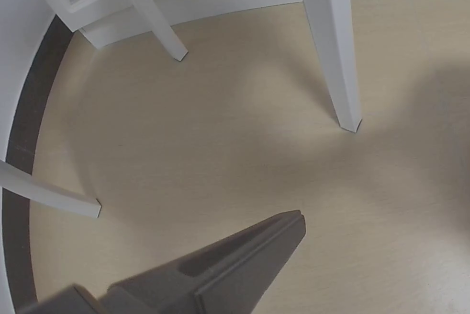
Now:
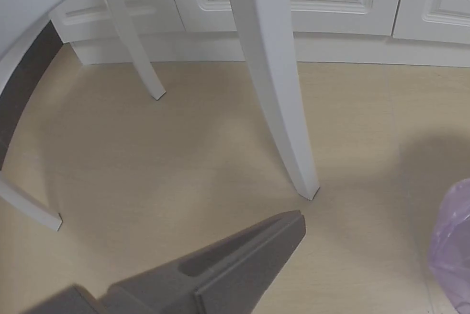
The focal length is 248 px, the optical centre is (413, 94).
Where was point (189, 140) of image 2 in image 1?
[221, 93]
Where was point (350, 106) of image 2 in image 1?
[381, 37]
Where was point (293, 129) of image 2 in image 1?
[343, 49]
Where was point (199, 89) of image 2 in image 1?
[222, 42]
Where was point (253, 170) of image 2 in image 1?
[292, 111]
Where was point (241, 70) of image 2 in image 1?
[262, 16]
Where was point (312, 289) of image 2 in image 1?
[366, 221]
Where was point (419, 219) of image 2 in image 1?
[463, 142]
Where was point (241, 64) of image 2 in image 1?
[261, 11]
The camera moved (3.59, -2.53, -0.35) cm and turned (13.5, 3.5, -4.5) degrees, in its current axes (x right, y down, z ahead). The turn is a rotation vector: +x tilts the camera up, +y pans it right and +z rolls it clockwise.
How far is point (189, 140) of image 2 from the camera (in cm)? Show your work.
In image 1: (221, 93)
Lens distortion: too large to triangulate
Depth ≈ 32.2 cm
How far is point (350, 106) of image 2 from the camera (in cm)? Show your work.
In image 1: (381, 37)
Lens distortion: small
With the camera's turn undone = (381, 37) rotated by (-13.5, -3.5, 4.5) degrees = (369, 93)
Parallax in x = 369 - 350 = 19 px
Pixels from centre = 369 - 413 = -44 px
Depth = (focal length · move right - pixels from centre · move ahead) / parallax = (248 · 3.59 - (-44) · (-0.35)) / 19 = (890.32 - 15.4) / 19 = 874.92 / 19 = 46.0 cm
